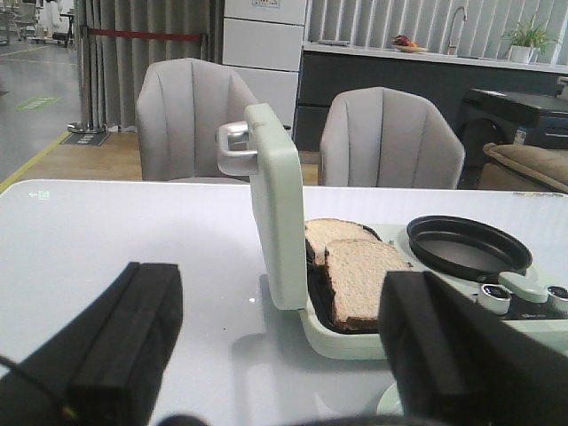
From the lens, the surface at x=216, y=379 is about 44.1cm away.
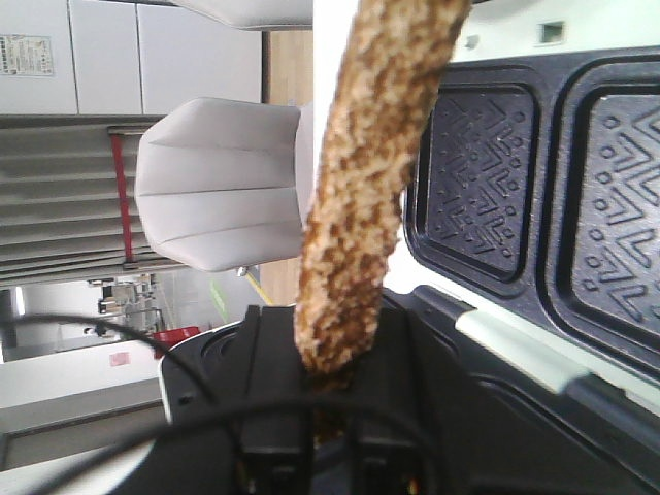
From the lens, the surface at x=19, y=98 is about 254.0cm away.
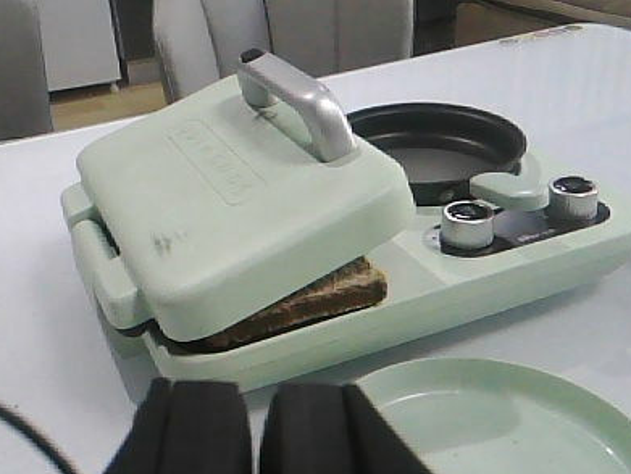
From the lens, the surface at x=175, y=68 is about 130.8cm away.
